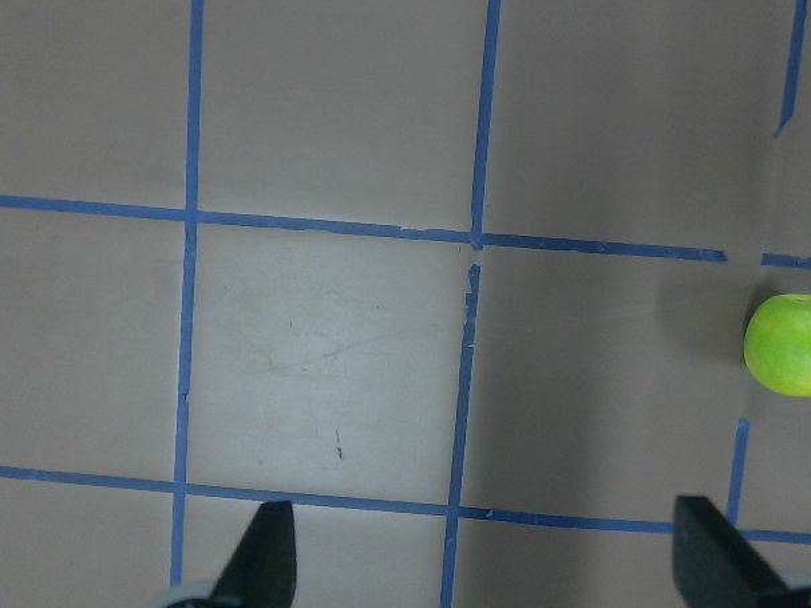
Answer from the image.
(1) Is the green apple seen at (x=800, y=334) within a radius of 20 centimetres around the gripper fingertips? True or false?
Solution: False.
